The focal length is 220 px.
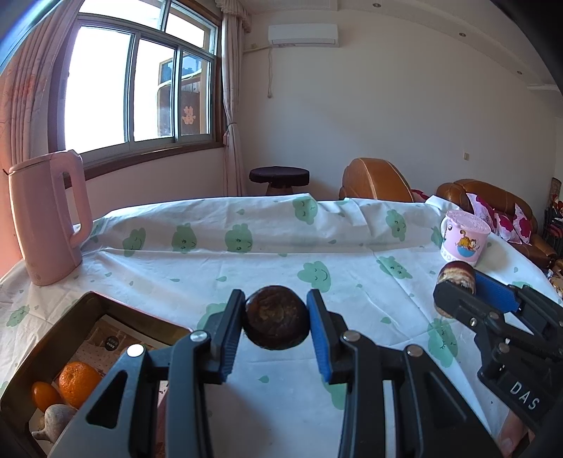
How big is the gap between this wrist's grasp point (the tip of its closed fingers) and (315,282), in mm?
152

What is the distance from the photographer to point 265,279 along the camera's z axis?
0.897ft

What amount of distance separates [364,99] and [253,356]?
255.8cm

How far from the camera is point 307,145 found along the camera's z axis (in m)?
2.233

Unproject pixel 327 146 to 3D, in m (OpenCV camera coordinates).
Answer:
(0.577, -1.053, 2.192)

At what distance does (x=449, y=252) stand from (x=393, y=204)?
0.495ft

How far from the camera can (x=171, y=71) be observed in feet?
4.049

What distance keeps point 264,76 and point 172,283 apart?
2596 mm

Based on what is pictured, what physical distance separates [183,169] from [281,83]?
1507 mm

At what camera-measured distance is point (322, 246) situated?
33.9cm

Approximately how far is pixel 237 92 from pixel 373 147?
5.263 ft

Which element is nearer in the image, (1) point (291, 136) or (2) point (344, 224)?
(2) point (344, 224)

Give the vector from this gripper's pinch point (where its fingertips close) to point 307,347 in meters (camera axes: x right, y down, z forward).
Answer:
(0.030, 0.064, 0.050)

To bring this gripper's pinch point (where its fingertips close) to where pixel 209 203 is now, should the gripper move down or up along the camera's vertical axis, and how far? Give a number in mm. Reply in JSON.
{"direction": "up", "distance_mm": 101}

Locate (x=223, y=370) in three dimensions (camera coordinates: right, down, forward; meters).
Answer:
(-0.019, 0.047, 0.067)

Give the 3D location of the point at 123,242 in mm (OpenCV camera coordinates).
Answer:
(-269, 2, 313)

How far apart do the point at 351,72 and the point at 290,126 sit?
99.8 cm

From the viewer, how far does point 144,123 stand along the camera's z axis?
118.2 centimetres

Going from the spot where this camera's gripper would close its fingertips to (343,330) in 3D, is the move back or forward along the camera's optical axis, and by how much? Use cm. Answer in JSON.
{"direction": "back", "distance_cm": 4.6}

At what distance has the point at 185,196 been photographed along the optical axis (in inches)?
66.25

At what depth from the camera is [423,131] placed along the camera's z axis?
5.890 feet

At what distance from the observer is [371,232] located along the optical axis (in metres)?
0.349

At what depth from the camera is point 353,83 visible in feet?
5.859

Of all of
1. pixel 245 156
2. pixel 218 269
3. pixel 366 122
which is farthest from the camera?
pixel 245 156

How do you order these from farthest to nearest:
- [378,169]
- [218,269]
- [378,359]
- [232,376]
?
[378,169]
[218,269]
[232,376]
[378,359]

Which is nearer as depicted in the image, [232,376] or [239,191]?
[232,376]

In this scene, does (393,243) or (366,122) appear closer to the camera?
(393,243)
